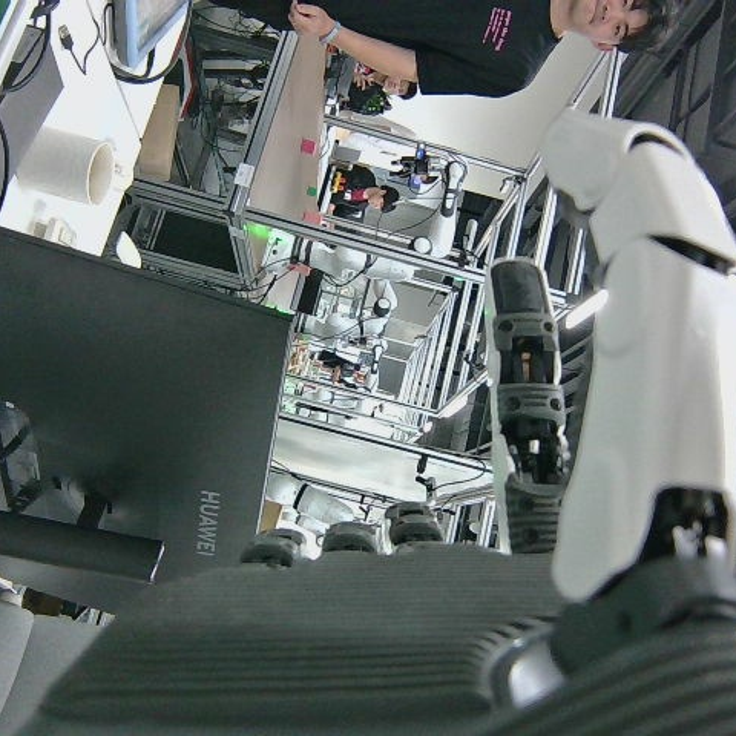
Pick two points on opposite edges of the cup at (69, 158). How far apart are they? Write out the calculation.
Physical size ~ 7.9 cm
Endpoints: (59, 194), (76, 134)
Size in the image = sqrt((76 - 59)**2 + (194 - 134)**2) = 62 px
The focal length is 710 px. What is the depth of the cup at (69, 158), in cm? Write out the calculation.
Depth = focal length * physical size / size in the image = 710 * 7.9 / 62 = 90.5 cm
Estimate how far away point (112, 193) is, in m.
1.203
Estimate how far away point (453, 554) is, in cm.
13.4
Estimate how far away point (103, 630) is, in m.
0.108
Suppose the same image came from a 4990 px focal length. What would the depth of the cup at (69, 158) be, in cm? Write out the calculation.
Depth = focal length * physical size / size in the image = 4990 * 7.9 / 62 = 635.8 cm
